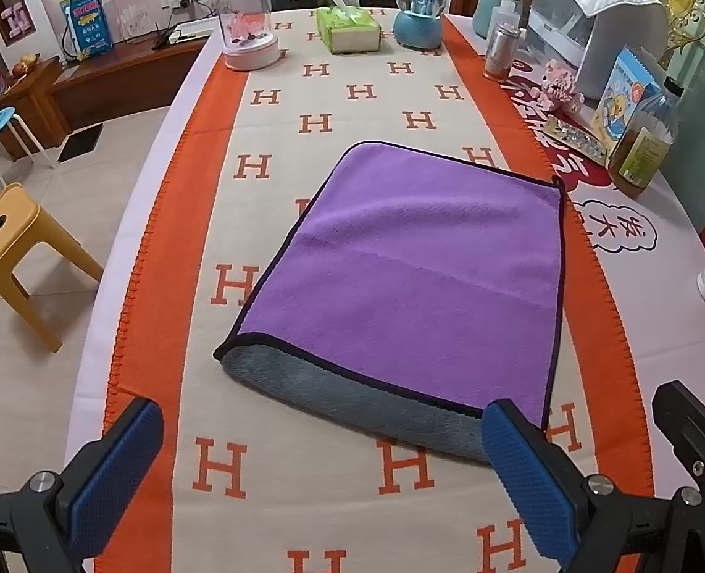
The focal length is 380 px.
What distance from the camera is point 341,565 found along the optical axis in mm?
234

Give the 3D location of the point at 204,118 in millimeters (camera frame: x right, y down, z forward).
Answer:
(-221, -260, 509)

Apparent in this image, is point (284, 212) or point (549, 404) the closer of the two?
point (549, 404)

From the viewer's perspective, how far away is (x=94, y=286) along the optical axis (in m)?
1.205

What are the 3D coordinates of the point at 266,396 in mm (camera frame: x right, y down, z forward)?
(-71, 93, 304)

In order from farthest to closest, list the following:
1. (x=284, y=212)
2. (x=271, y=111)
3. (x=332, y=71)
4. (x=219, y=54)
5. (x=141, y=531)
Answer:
(x=219, y=54) > (x=332, y=71) > (x=271, y=111) > (x=284, y=212) > (x=141, y=531)

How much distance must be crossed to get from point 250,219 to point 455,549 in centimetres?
38.0

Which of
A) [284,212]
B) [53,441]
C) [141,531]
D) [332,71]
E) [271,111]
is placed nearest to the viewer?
[141,531]

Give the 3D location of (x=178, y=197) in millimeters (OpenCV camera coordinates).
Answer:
(-210, -110, 420)

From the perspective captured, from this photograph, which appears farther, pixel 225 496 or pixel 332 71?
pixel 332 71

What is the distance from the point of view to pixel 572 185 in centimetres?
46.3

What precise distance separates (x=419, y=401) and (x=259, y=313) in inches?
6.37

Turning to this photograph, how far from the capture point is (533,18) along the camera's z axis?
0.618 metres

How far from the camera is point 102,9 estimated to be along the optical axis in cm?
141.1

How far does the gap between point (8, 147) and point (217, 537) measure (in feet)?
8.929

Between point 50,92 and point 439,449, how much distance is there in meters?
2.532

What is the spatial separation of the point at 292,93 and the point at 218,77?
0.542 feet

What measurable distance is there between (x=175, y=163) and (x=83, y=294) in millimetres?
1092

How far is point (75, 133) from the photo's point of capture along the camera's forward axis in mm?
1747

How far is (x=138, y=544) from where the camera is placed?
0.225 metres

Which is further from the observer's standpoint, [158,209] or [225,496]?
[158,209]

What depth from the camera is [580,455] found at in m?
0.278

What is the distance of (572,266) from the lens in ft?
1.267
